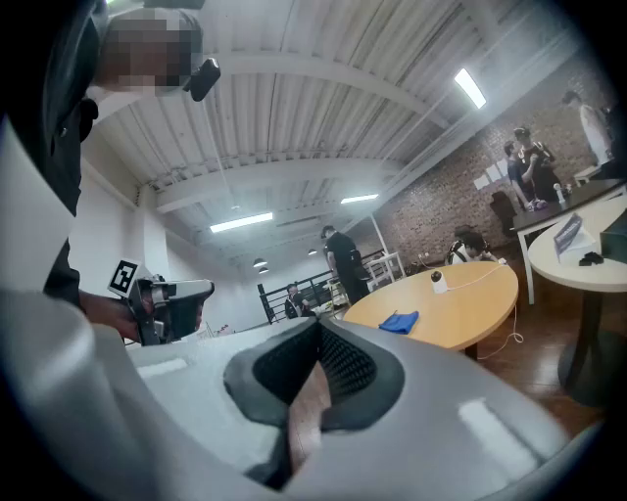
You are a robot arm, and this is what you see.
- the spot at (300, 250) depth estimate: 227.3 inches
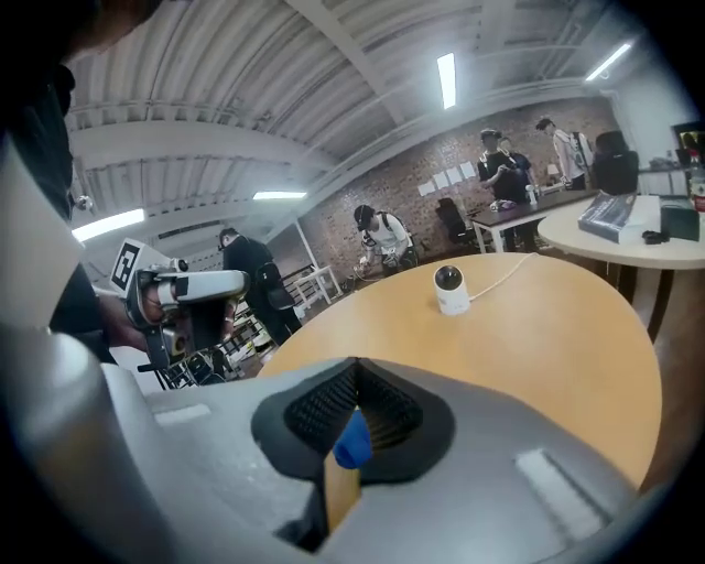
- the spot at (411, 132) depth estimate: 91.5 inches
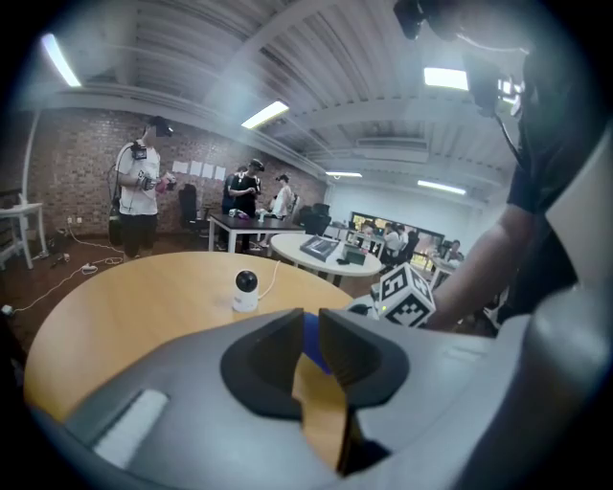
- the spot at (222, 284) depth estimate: 17.4 inches
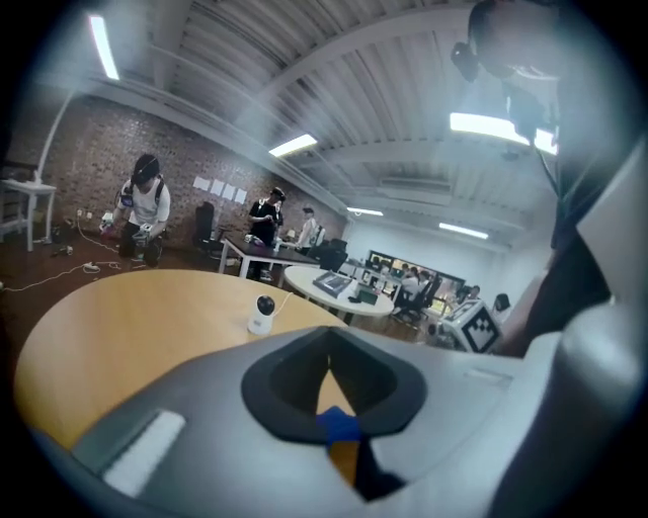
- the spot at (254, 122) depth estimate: 86.4 inches
